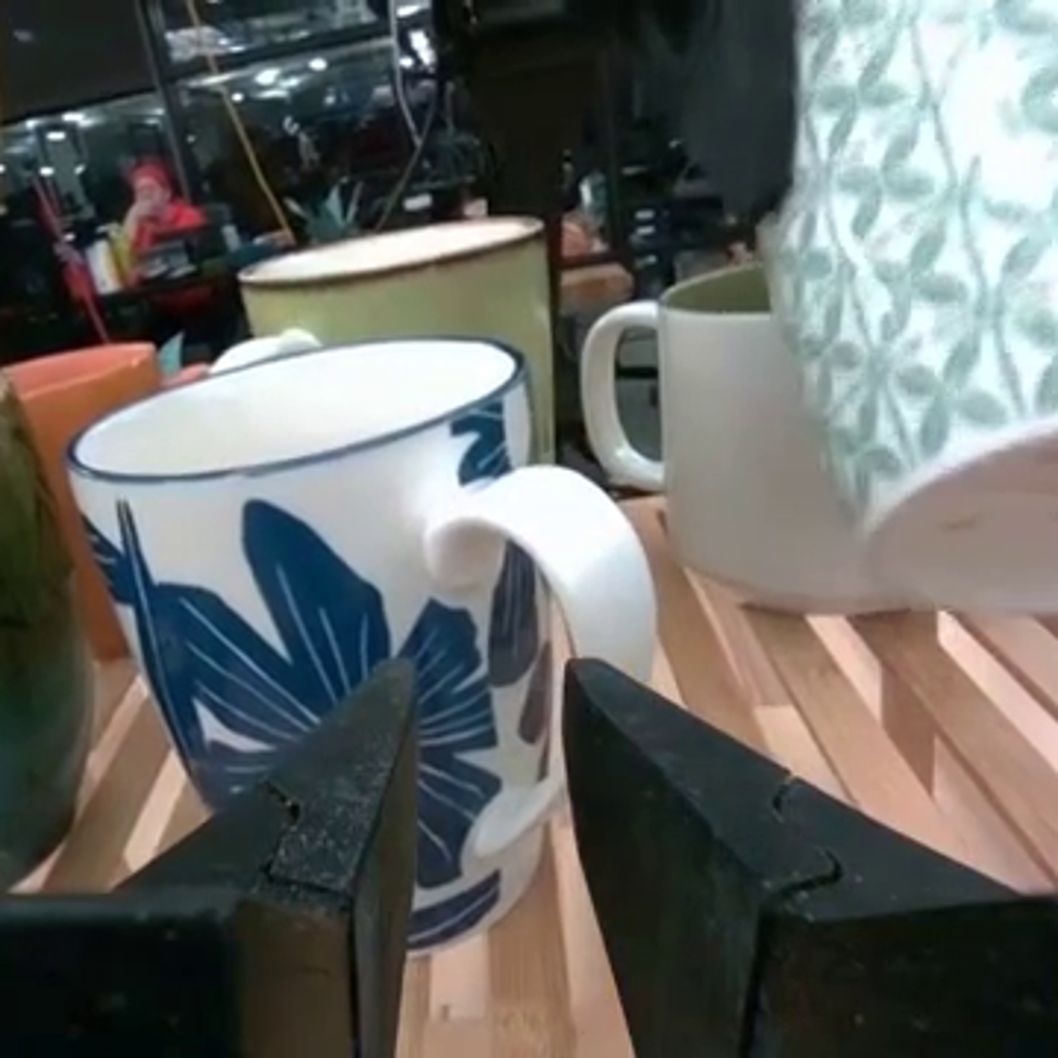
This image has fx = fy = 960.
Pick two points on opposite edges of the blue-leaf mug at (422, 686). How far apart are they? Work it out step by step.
Real size: about 12.6 cm
Edge pixels: (284, 356), (513, 901)
Size in pixels = sqrt((513 - 284)^2 + (901 - 356)^2) = 591 px
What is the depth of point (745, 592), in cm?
29.5
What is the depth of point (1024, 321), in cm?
13.4
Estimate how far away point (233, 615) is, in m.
0.150
